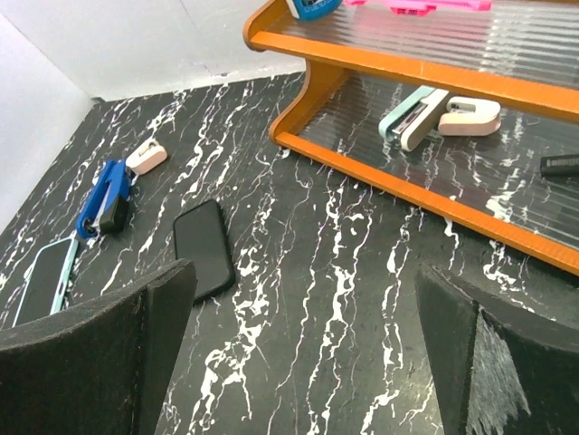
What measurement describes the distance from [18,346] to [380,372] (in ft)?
1.133

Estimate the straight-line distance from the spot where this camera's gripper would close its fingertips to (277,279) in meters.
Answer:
0.327

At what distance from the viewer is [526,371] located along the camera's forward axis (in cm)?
6.5

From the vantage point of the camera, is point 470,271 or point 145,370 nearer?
point 145,370

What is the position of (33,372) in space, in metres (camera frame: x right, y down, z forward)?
(-0.043, 0.026, 0.070)

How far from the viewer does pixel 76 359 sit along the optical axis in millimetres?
81

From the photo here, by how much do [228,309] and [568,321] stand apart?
1.158 feet

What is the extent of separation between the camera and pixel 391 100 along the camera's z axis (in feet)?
1.828

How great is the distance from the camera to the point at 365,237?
1.485ft

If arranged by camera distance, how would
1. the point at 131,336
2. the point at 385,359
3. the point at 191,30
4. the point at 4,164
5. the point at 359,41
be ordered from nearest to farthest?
1. the point at 131,336
2. the point at 385,359
3. the point at 359,41
4. the point at 191,30
5. the point at 4,164

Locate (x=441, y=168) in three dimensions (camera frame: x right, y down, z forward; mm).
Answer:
(182, -59, 458)

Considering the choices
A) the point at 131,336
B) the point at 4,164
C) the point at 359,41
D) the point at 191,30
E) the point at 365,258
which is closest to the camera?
the point at 131,336

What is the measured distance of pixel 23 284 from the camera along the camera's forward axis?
2.201ft

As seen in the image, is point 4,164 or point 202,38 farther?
point 4,164

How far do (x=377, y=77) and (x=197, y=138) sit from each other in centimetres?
32.5

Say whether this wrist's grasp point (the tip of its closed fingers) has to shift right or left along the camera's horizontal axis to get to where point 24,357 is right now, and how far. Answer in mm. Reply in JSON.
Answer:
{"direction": "left", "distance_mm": 49}

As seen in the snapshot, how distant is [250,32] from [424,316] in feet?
1.456

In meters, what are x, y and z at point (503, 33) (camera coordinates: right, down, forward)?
(0.189, -0.162, 0.331)

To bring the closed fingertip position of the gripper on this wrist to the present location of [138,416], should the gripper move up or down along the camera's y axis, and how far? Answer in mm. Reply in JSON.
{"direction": "down", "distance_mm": 34}

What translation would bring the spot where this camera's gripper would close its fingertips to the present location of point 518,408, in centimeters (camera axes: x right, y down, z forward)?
(3.7, 1.6, -8.2)

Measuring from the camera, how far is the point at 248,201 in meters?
0.565

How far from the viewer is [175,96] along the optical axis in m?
0.822

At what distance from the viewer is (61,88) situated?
0.932 m

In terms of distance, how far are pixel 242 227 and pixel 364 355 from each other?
245 millimetres

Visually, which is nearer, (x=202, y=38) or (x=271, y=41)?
(x=271, y=41)

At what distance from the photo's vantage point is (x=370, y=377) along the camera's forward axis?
365 mm

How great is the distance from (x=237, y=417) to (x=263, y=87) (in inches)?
21.11
